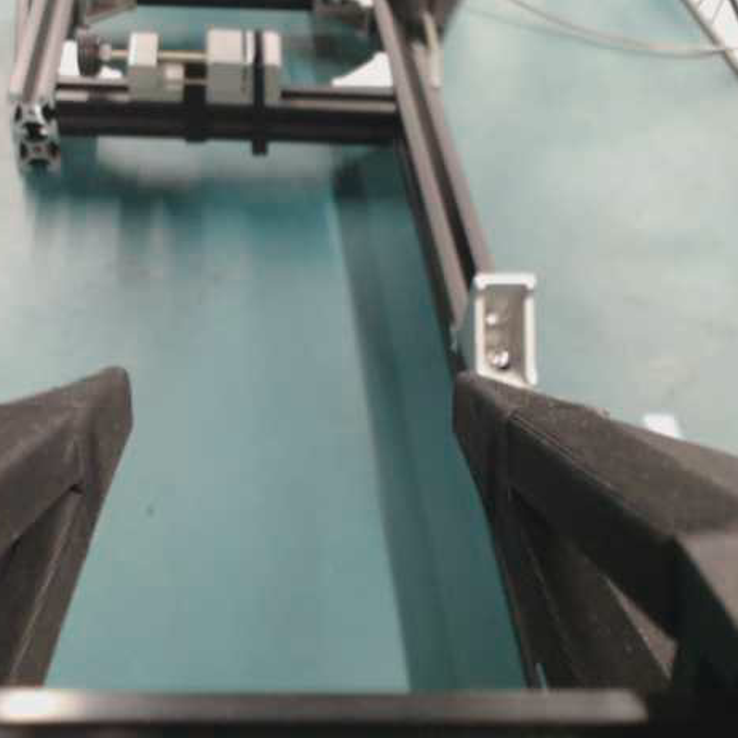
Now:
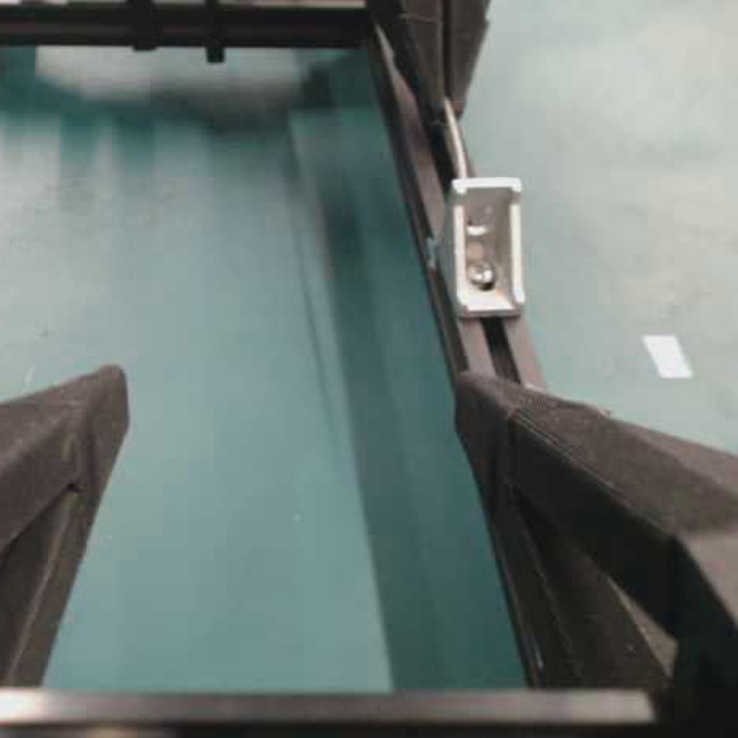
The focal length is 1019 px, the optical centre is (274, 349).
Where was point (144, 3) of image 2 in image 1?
[197, 103]
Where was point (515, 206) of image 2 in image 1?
[529, 301]
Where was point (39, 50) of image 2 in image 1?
[99, 139]
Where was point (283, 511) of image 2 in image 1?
[318, 564]
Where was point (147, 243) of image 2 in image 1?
[197, 319]
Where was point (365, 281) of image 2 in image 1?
[392, 359]
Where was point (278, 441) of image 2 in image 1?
[314, 501]
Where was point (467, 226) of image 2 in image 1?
[486, 316]
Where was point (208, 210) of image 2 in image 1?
[251, 289]
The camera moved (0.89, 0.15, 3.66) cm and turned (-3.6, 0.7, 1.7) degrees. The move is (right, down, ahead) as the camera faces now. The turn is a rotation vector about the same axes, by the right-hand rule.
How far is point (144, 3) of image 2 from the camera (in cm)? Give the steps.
In image 1: (197, 103)
Lens distortion: small
Corrected for the turn = (197, 103) rotated by (3.6, -0.7, -1.7) degrees = (175, 36)
Shift in y = 36 - 3 = 33 px
Pixels from centre = 36 - 349 = -313 px
Depth = (focal length * move down - pixels from centre * move ahead) / shift = (1019 * 0.15 - (-313) * 3.66) / 33 = (152.85 - (-1145.58)) / 33 = 1298.43 / 33 = 39.3 cm
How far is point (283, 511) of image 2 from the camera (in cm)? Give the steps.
In image 1: (318, 564)
Lens distortion: small
Corrected for the turn = (318, 564) rotated by (3.6, -0.7, -1.7) degrees = (310, 497)
Shift in x = 310 - 283 = 27 px
Pixels from centre = 310 - 274 = 36 px
Depth = (focal length * move right - pixels from centre * move ahead) / shift = (1019 * 0.89 - 36 * 3.66) / 27 = (906.91 - 131.76) / 27 = 775.15 / 27 = 28.7 cm
